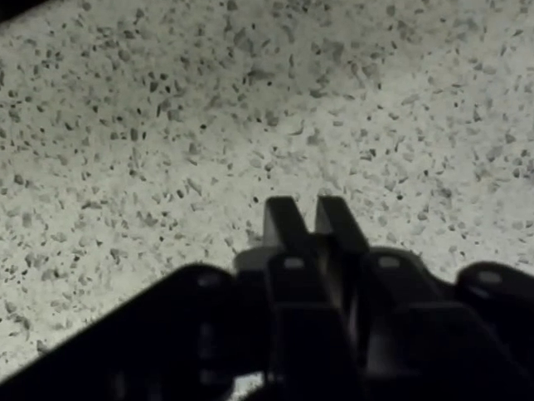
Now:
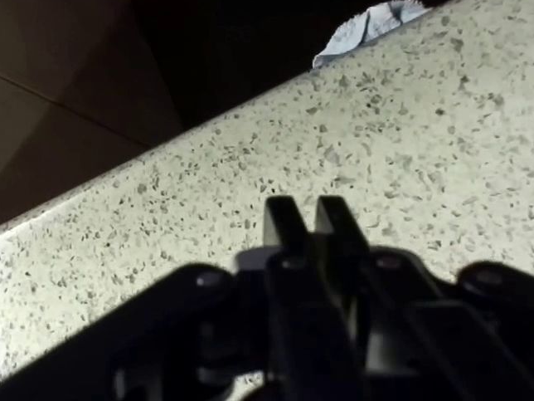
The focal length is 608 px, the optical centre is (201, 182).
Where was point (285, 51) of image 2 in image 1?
out of view
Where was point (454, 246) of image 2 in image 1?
[391, 155]
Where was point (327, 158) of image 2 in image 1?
[238, 46]
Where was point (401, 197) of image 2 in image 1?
[331, 96]
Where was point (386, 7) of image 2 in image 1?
out of view
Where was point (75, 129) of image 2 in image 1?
out of view
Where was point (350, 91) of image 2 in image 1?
out of view
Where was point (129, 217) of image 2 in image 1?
out of view
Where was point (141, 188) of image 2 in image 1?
out of view
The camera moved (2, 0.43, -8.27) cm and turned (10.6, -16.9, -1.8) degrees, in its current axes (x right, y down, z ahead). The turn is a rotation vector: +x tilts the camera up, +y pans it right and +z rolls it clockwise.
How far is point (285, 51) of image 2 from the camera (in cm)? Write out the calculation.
Same point in image 1: out of view, so can't triangulate
Depth by eye ~ 119.5 cm
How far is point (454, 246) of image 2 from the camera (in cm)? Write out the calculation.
Same point in image 1: (391, 155)
Lens distortion: small
With the camera's turn undone = (391, 155) rotated by (-10.6, 16.9, 1.8) degrees = (618, 284)
Disparity in x = 618 - 454 = 164 px
Pixels from centre = 618 - 201 = 417 px
Depth = (focal length * move right - pixels from centre * move ahead) / disparity = (608 * 2 - 417 * (-8.27)) / 164 = (1216 - (-3448.59)) / 164 = 4664.59 / 164 = 28.4 cm
